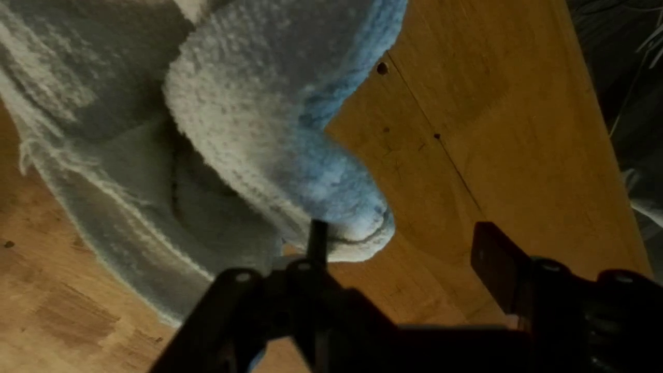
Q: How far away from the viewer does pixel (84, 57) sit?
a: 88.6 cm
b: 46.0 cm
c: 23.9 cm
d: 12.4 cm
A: d
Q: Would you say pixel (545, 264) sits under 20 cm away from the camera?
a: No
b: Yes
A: b
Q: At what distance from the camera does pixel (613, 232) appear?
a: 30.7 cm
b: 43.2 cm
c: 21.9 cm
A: b
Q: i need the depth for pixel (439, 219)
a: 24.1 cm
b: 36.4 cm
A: b
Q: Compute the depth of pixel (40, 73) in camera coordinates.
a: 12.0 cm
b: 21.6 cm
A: a
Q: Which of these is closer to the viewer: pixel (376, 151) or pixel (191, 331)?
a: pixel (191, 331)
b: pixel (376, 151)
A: a
